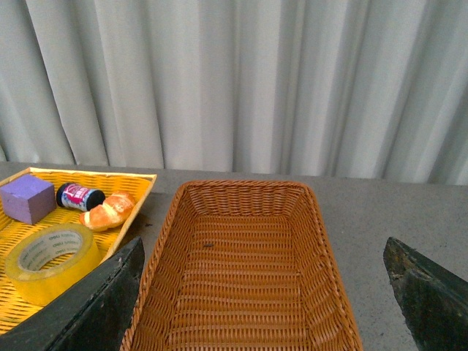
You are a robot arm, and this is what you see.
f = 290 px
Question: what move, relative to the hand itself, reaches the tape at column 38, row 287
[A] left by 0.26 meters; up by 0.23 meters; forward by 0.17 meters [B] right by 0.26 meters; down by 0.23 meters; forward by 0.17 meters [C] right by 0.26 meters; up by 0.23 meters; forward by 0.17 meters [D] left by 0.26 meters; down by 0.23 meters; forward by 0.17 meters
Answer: D

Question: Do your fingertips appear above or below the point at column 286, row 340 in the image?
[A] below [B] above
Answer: B

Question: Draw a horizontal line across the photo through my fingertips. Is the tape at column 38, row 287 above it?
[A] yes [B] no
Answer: B

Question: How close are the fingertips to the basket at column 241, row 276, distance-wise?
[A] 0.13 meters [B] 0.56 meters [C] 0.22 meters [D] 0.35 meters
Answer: D

